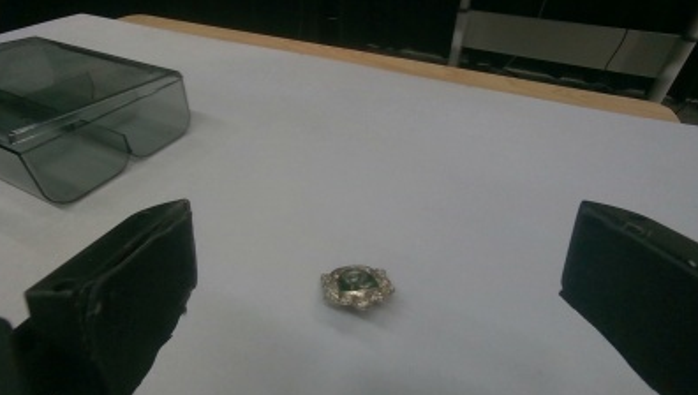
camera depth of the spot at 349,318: 18 centimeters
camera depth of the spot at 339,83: 39 centimeters
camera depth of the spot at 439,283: 20 centimeters
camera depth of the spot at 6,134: 22 centimeters
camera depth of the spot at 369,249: 22 centimeters
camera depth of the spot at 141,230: 7 centimeters
